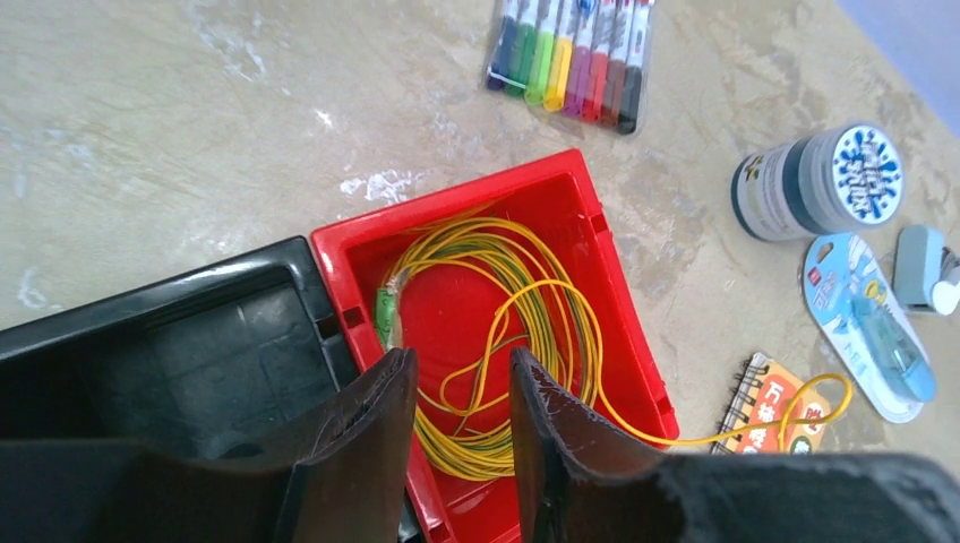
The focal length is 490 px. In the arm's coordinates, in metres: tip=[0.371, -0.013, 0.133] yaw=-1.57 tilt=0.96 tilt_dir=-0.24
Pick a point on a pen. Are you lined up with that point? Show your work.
Pen: pixel (591, 82)
Where the gripper would land if lowered straight down: (399, 340)
Offset right in the picture: about 0.109 m
Offset up in the picture: about 0.154 m
Picture right, in the arm's axes = (cos(yaw), sin(yaw)) = (cos(-1.57), sin(-1.57)) = (0.001, -1.000)
Picture up, in the arm's axes = (-sin(yaw), cos(yaw)) = (1.000, 0.001)
Move = offset right * picture right + offset up * picture up = 0.109 * (0.001, -1.000) + 0.154 * (1.000, 0.001) = (0.154, -0.109) m
Target = tip + move = (0.371, -0.013) + (0.154, -0.109) = (0.525, -0.122) m
Length of the move = sqrt(0.154^2 + (-0.109)^2) = 0.189 m
Lined up (within 0.02 m)? 0.189 >= 0.02, so no
